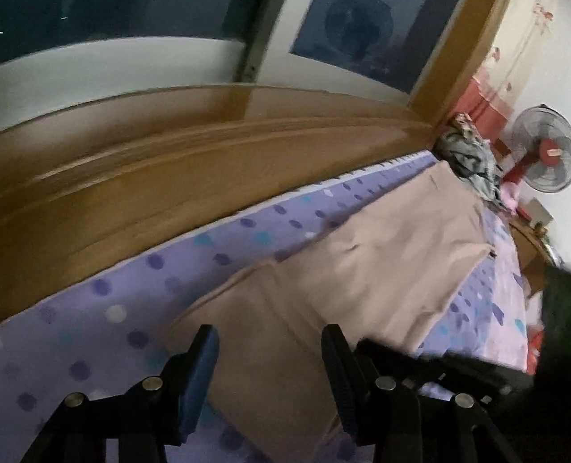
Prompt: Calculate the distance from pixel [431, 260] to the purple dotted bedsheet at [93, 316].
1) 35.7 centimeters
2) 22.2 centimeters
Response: 1

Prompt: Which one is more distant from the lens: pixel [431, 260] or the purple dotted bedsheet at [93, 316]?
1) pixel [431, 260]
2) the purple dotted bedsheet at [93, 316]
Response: 1

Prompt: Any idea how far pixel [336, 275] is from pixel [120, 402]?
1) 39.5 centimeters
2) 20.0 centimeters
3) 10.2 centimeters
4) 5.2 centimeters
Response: 2

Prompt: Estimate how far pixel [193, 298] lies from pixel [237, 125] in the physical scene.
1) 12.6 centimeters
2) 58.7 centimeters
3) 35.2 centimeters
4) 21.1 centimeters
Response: 1

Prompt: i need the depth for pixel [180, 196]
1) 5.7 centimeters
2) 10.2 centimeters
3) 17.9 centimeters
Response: 3

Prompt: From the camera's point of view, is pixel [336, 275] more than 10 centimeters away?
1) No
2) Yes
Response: 2

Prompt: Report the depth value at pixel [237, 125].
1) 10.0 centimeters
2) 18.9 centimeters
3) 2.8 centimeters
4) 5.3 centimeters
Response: 2

